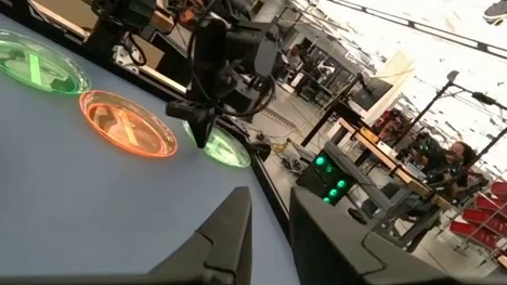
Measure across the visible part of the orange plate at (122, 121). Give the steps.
Physical size ≈ 16.9 cm
Edges: (79, 101), (176, 150)
Apparent size = √((176 − 79)² + (150 − 101)²) = 109 px
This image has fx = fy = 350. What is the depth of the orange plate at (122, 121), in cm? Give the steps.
Depth = focal length × physical size ÷ apparent size = 350 × 16.9 ÷ 109 = 54.3 cm
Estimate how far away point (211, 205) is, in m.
0.527
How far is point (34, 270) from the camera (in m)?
0.265
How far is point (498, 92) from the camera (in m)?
4.024
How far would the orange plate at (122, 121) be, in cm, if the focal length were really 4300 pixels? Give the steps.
Depth = focal length × physical size ÷ apparent size = 4300 × 16.9 ÷ 109 = 666.7 cm
